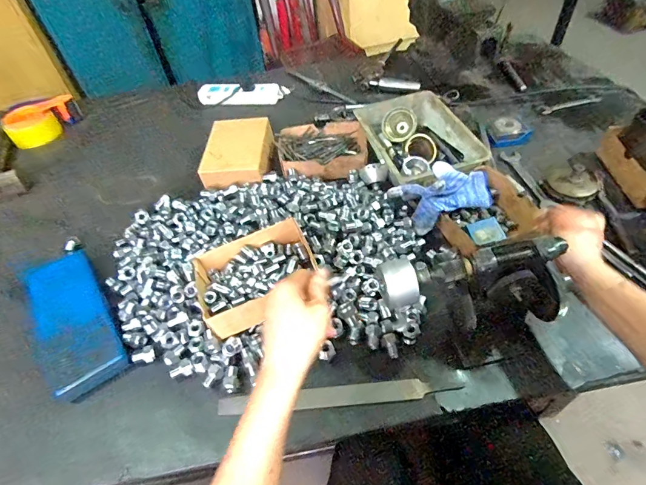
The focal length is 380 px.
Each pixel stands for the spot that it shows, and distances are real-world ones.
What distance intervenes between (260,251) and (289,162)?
0.795 ft

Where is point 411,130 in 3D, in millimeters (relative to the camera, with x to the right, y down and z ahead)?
(180, -227, 775)

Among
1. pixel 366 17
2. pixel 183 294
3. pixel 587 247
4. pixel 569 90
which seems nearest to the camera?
pixel 587 247

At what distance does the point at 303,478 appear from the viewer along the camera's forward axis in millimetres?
914

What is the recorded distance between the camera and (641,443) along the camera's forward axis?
3.036 feet

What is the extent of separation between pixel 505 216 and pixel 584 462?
0.771m

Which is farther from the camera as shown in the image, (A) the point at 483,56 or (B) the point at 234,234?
(A) the point at 483,56

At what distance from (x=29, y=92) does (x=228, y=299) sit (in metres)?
2.243

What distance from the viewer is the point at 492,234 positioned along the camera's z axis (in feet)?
1.940

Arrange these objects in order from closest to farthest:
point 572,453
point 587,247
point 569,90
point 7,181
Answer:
1. point 587,247
2. point 7,181
3. point 569,90
4. point 572,453

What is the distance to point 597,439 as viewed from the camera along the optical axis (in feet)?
3.176

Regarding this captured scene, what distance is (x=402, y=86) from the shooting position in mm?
939

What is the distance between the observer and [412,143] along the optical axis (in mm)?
715

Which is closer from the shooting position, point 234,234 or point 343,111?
point 234,234

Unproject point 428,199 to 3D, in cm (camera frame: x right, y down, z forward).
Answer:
(17.2, -7.0, 61.9)

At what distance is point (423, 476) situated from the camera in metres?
0.539

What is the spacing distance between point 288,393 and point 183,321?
0.836 ft

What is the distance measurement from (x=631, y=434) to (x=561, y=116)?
794mm

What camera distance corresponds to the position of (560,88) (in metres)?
0.896

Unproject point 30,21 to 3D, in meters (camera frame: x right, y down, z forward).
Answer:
(-1.488, -1.124, 1.939)

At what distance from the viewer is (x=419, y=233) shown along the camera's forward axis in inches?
24.73

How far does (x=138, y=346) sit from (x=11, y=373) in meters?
0.280

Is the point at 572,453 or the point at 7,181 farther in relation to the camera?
the point at 572,453
